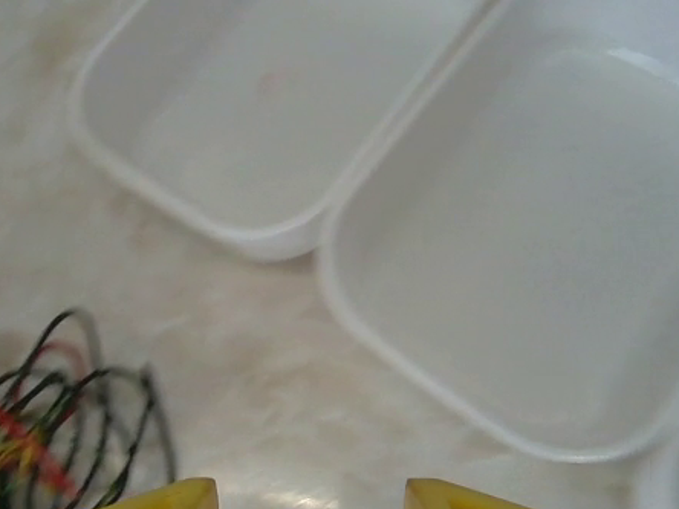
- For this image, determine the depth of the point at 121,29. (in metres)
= 0.325
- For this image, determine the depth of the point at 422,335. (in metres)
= 0.312
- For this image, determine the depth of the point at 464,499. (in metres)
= 0.082
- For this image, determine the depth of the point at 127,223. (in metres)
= 0.355
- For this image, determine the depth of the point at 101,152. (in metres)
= 0.300
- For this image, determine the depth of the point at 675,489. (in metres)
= 0.275
